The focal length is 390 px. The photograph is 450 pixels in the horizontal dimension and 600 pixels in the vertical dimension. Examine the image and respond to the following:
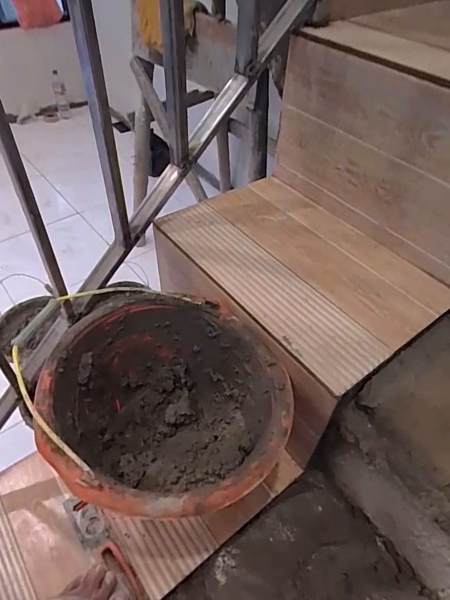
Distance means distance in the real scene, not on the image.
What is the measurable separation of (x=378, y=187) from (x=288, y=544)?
522 millimetres

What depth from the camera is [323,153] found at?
25.41 inches

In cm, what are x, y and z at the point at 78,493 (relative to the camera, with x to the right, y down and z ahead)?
(-14.0, 18.5, 37.5)

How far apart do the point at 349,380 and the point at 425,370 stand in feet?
0.395

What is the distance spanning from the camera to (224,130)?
6.178 feet

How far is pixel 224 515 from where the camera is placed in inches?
21.33

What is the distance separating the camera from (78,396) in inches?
20.13

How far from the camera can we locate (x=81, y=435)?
1.559 feet

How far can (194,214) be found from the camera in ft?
2.140

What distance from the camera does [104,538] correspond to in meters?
0.686

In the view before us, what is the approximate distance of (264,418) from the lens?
0.481 meters

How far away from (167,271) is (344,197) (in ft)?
1.089

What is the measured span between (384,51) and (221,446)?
59.0 cm

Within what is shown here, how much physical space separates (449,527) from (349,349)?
210 millimetres

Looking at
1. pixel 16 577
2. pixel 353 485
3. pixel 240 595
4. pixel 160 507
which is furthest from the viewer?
pixel 16 577

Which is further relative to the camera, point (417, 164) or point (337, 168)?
point (337, 168)

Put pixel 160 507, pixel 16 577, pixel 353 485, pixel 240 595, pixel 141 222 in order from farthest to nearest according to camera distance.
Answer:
pixel 16 577, pixel 141 222, pixel 353 485, pixel 240 595, pixel 160 507

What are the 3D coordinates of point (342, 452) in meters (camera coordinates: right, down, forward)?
(0.156, 0.203, 0.521)

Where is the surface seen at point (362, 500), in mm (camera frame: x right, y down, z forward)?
(189, 275, 537)

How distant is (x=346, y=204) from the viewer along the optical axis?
662mm

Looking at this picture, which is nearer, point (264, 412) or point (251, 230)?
point (264, 412)

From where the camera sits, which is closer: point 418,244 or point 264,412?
point 264,412

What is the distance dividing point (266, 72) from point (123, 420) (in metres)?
0.900
